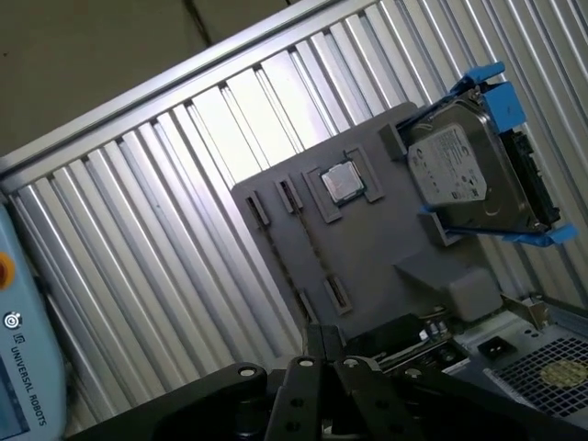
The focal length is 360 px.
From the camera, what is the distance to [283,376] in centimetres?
11.6

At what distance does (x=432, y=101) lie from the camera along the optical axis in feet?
1.205

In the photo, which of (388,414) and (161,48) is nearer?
(388,414)

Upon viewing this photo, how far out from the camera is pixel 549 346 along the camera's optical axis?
31.7 cm

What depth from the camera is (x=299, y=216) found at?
35.9cm

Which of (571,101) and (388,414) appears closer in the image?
(388,414)

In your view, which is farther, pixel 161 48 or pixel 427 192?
pixel 161 48

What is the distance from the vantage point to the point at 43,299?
0.355 m

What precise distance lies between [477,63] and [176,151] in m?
0.319

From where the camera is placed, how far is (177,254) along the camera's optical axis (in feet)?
1.217

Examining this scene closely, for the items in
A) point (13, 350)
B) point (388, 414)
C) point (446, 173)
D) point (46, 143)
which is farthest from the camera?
point (46, 143)

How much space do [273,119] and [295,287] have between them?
17.0cm

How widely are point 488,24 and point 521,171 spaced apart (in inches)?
9.06

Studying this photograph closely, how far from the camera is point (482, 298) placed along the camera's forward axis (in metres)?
0.234

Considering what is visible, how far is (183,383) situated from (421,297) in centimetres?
25.9

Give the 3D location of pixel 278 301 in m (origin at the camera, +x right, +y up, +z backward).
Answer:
(-0.016, -0.080, -0.374)

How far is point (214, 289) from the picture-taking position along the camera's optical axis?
1.224 feet

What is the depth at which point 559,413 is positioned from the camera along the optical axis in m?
0.249

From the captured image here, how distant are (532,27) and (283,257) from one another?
0.346 m

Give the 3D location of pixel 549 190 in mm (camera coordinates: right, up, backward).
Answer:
(267, 35, -375)

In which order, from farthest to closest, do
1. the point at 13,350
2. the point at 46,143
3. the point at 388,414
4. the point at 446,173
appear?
1. the point at 46,143
2. the point at 13,350
3. the point at 446,173
4. the point at 388,414

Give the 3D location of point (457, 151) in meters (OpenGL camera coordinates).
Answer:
(0.119, 0.053, -0.263)

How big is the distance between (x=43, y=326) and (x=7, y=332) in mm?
31
